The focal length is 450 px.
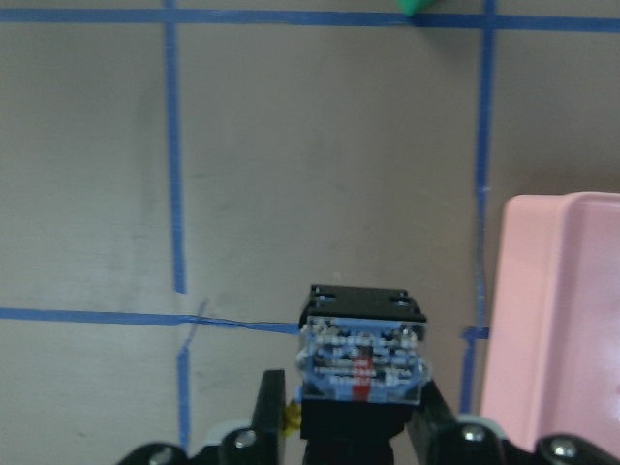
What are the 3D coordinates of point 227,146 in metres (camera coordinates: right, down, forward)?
(-0.065, -0.068, 0.348)

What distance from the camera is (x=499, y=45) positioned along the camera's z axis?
335 mm

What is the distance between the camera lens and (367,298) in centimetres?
13.6

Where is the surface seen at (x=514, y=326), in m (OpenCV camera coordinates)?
(0.157, 0.072, 0.346)

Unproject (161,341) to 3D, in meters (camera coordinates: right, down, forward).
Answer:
(-0.125, 0.090, 0.375)

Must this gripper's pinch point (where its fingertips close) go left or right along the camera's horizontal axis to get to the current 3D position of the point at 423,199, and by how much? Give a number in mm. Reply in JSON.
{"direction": "right", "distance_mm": 75}

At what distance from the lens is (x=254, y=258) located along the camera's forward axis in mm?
361

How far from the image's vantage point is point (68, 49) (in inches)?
13.40

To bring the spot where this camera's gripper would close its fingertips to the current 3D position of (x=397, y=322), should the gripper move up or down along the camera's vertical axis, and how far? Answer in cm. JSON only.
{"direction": "up", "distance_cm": 3.4}

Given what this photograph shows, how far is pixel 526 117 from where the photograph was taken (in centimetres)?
33.8

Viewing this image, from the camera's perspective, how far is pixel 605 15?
1.082 feet

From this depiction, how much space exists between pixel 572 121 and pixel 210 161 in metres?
0.276

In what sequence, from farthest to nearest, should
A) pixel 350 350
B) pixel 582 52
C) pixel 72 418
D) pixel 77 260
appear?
pixel 72 418, pixel 77 260, pixel 582 52, pixel 350 350

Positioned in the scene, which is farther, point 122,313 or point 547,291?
point 122,313

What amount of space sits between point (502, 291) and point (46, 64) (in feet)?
1.282

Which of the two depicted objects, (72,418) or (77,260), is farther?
(72,418)

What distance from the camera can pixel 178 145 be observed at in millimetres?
353

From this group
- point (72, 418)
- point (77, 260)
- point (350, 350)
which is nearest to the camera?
point (350, 350)

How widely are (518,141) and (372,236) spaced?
131 mm

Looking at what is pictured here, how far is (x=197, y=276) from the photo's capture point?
0.367m

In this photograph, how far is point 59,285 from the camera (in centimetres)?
37.0

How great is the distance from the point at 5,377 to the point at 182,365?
0.155 meters

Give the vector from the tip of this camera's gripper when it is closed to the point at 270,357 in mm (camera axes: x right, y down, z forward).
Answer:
(-46, 45, 214)

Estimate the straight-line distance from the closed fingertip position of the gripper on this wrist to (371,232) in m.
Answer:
0.205

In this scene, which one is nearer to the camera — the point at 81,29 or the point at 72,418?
the point at 81,29

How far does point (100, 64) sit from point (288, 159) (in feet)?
0.523

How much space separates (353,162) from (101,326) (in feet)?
0.812
